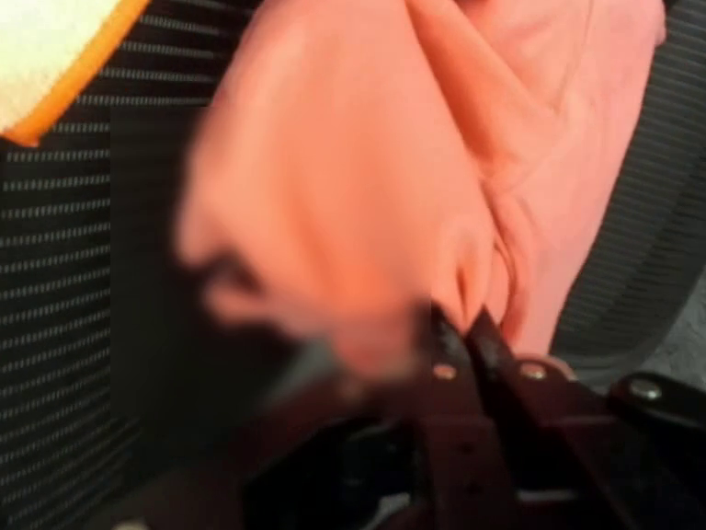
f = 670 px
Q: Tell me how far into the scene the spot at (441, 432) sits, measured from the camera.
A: About 10.3 centimetres.
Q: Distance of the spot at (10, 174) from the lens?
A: About 21.5 centimetres.
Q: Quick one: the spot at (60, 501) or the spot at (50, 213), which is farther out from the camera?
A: The spot at (60, 501).
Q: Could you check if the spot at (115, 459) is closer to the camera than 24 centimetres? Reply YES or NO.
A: NO.
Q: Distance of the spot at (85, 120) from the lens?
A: About 23.4 centimetres.
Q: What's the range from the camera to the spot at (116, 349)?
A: About 30.3 centimetres.
